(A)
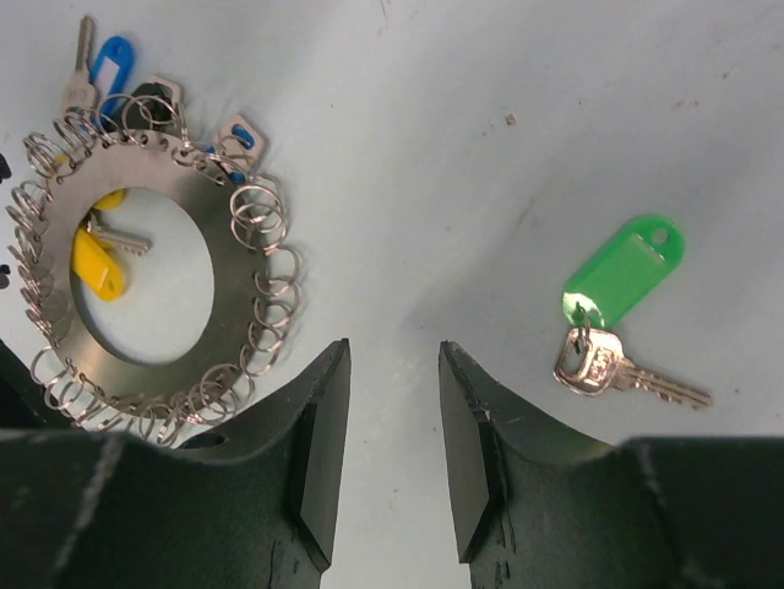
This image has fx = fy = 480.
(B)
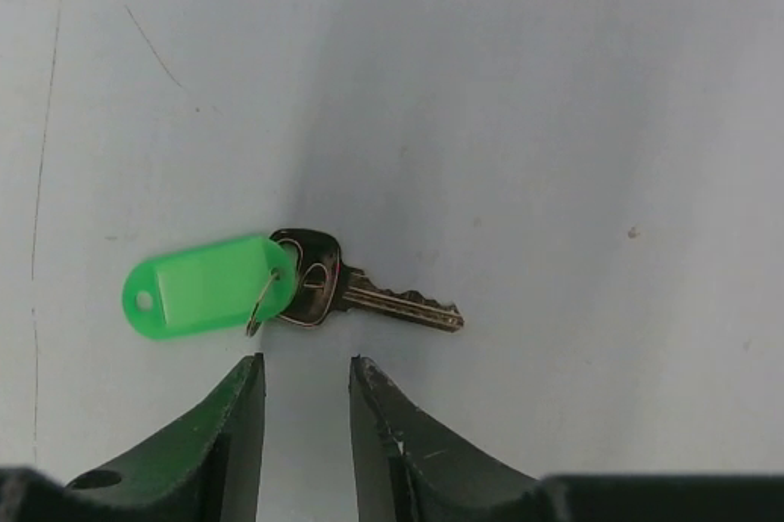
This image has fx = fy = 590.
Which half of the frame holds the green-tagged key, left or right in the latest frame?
Left

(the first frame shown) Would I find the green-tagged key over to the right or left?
Right

